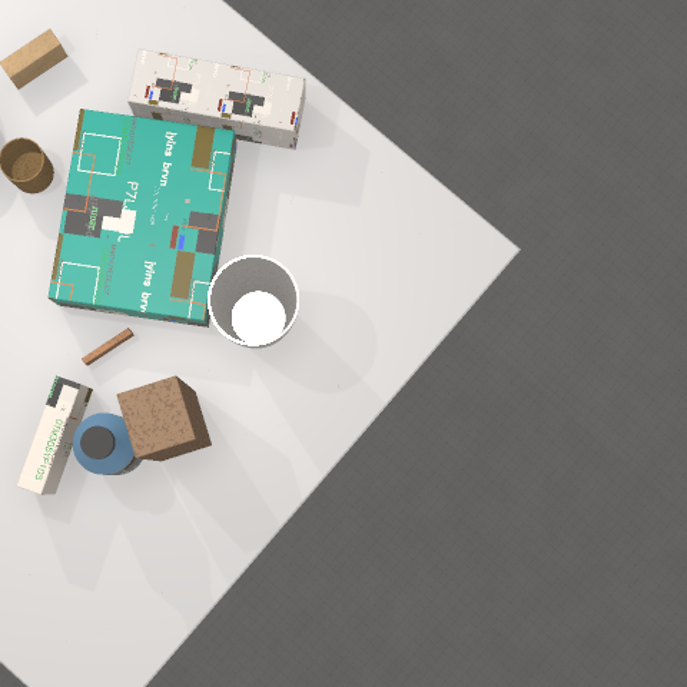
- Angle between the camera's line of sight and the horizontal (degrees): 84
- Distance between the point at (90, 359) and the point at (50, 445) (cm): 10.5
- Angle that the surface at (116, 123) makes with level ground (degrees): 0
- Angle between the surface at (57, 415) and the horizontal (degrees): 0
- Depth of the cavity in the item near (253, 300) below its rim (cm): 12.8
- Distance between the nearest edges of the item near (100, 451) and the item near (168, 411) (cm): 0.9
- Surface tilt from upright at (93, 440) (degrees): 90
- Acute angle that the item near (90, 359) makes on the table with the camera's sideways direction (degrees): 34
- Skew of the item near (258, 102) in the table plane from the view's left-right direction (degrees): 10
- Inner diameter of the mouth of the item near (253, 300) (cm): 7.9
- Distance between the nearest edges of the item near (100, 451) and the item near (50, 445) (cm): 1.4
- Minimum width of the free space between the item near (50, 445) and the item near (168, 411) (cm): 5.6
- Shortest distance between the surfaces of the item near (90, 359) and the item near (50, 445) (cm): 2.1
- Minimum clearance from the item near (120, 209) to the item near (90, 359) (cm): 1.4
